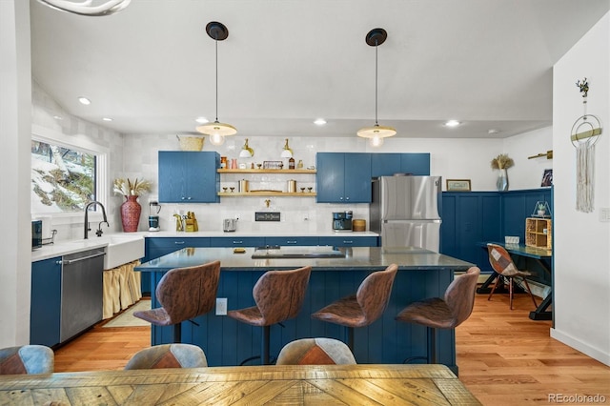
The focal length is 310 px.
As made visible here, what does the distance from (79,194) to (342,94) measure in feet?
12.0

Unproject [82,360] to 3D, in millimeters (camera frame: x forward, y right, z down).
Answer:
(2650, -1879, 1332)

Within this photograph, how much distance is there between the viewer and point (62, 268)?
9.23ft

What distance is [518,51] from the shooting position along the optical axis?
3199 mm

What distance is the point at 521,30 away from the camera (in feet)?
9.84

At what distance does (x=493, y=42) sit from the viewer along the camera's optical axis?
3.11m

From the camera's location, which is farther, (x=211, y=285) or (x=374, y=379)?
(x=211, y=285)

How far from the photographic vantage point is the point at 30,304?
8.10 ft

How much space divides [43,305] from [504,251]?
4885 mm

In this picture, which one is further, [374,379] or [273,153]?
[273,153]

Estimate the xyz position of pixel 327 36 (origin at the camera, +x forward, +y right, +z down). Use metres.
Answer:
(3.06, 0.22, -1.62)

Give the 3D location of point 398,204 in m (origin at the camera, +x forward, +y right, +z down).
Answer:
(4.62, 1.38, 0.02)

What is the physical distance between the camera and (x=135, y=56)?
3.21 metres

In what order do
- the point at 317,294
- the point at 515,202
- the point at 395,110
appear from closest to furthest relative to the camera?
the point at 317,294
the point at 395,110
the point at 515,202

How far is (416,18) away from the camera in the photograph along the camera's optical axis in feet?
9.56

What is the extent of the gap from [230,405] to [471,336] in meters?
2.97

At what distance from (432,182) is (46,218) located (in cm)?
486

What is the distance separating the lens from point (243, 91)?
12.0ft

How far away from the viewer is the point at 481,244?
470 cm

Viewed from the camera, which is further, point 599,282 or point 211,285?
point 599,282

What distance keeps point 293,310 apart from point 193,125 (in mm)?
3422

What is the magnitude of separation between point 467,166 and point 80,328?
577cm

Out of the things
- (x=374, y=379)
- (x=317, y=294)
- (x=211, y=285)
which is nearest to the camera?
(x=374, y=379)
